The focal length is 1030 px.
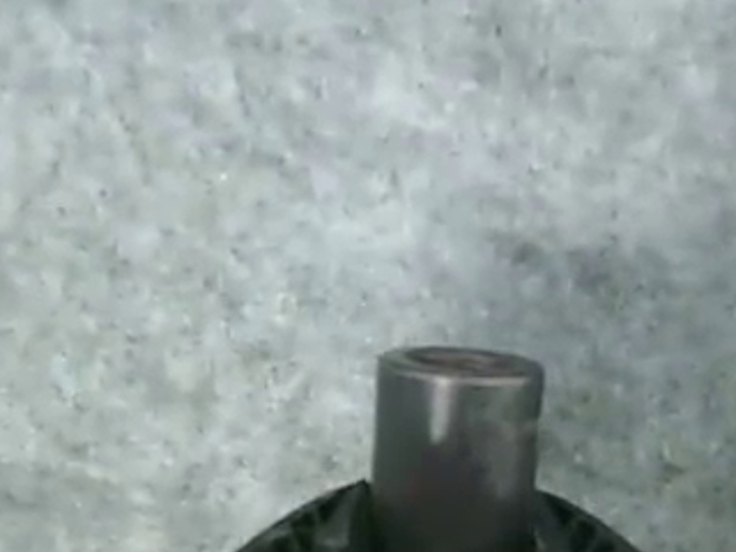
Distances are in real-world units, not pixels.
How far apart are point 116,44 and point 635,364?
0.079m

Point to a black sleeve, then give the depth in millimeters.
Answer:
[454,468], 109 millimeters

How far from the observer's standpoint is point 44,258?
0.144 m

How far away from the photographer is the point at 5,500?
0.145 meters

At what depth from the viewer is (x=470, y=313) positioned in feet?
0.450

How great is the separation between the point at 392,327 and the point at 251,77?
37 mm

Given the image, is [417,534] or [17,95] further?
[17,95]

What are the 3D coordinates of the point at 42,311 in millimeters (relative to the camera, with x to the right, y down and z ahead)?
(-42, 5, 144)

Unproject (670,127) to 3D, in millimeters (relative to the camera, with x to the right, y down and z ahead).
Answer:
(39, -20, 133)

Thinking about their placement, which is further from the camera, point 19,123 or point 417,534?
point 19,123

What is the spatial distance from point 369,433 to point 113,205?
44 mm

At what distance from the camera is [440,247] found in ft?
0.450

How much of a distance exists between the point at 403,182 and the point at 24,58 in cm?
5.1

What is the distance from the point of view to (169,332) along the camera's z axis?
0.142 meters

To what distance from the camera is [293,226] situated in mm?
140

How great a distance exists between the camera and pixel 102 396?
14.3 centimetres

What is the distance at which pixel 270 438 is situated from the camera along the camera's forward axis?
5.54 inches
